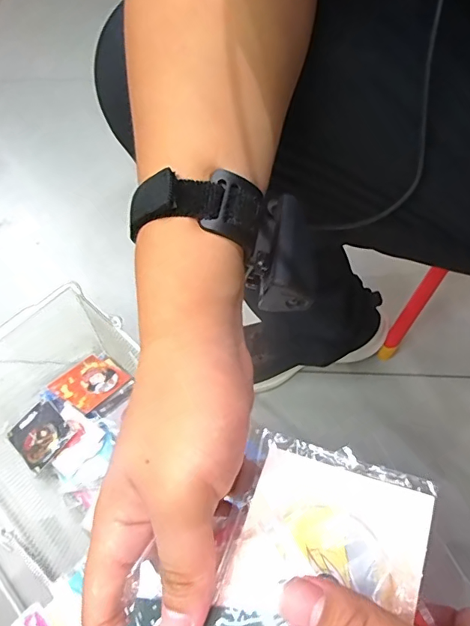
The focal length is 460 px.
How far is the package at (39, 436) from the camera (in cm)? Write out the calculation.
Opposite edges: (18, 452), (60, 410)
True size ≈ 8.8 cm
Apparent size = sqrt((60 - 18)^2 + (452 - 410)^2) = 59 px
Depth = focal length * true size / apparent size = 460 * 8.8 / 59 = 68.6 cm
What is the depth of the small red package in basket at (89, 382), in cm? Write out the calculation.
Opposite edges: (46, 389), (132, 377)
True size ≈ 13.8 cm
Apparent size = sqrt((132 - 46)^2 + (389 - 377)^2) = 87 px
Depth = focal length * true size / apparent size = 460 * 13.8 / 87 = 73.0 cm
